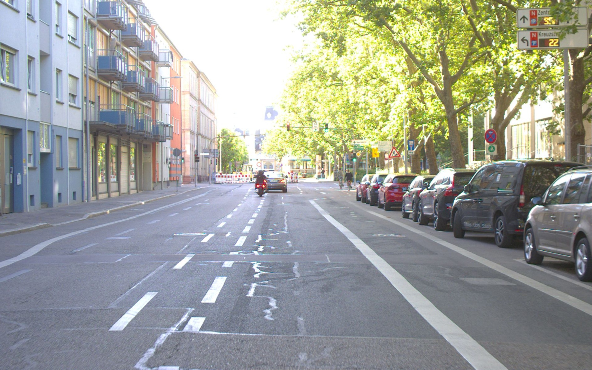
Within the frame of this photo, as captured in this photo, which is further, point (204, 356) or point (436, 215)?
point (436, 215)

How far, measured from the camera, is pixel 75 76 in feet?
149

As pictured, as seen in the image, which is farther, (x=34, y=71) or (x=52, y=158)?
(x=52, y=158)

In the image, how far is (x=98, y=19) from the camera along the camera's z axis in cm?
4960

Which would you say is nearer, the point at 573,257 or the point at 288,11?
the point at 573,257

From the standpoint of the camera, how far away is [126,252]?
1854 centimetres

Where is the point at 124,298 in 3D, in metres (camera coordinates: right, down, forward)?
(-1.94, 1.33, 12.08)

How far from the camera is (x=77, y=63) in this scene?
45898mm

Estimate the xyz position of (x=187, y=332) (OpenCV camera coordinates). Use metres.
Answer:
(-0.97, 1.37, 9.59)

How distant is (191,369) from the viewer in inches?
310

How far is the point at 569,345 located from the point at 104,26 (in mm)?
47053

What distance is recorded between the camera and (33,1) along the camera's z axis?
38366mm

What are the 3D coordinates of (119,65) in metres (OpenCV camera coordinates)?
(-8.94, -5.88, 54.08)

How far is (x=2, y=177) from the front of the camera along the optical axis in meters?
34.4

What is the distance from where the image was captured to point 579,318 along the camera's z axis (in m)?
10.9

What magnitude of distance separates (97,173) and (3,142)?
56.6ft

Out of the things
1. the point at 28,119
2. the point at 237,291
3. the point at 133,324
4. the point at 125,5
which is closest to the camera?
the point at 133,324

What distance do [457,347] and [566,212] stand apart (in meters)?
7.87

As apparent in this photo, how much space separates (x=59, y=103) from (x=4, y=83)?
8.56 m

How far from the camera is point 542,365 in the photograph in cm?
818

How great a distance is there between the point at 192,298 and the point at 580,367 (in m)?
5.30

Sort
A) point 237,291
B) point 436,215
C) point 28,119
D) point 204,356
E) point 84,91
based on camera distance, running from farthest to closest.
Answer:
point 84,91, point 28,119, point 436,215, point 237,291, point 204,356

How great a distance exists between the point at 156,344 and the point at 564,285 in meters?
6.97
